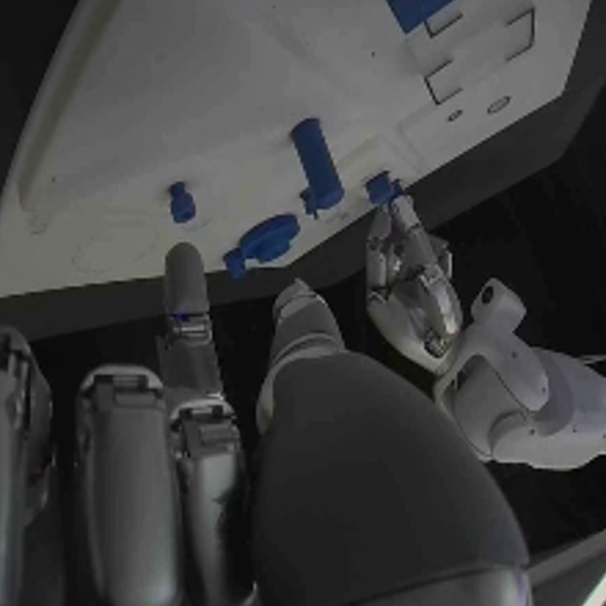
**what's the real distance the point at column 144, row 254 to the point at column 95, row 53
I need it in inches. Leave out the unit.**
7.4

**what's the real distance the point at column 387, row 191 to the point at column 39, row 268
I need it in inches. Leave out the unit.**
11.1

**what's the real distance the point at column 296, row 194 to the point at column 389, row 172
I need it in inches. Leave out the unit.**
3.9

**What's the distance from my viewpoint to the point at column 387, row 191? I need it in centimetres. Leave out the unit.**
32.8

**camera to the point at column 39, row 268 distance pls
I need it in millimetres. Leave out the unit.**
205

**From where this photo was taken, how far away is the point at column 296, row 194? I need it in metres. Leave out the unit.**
0.301

